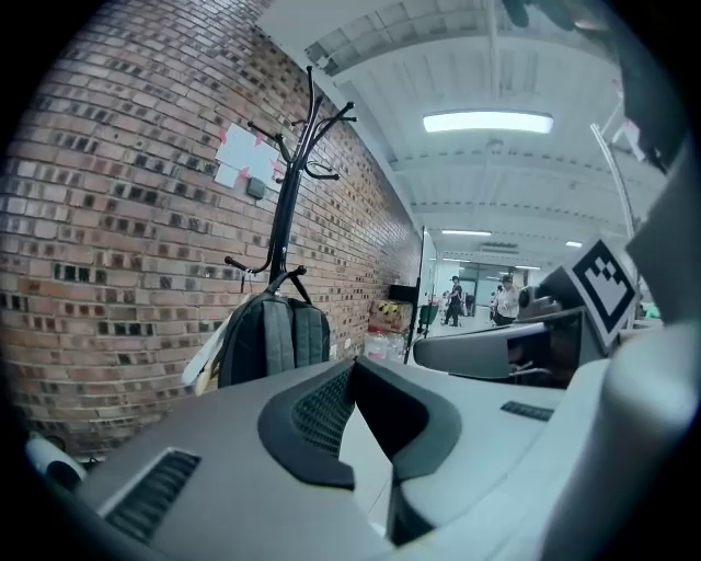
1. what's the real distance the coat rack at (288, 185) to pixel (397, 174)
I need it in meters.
2.39 m or so.
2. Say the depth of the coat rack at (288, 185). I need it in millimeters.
Roughly 423 mm from the viewpoint.
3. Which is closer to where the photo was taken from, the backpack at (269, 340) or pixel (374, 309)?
The backpack at (269, 340) is closer.
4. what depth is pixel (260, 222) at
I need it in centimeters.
It's 73 cm away.
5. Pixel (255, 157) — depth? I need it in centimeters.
Roughly 62 cm from the viewpoint.
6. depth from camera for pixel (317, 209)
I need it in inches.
About 41 in from the camera.
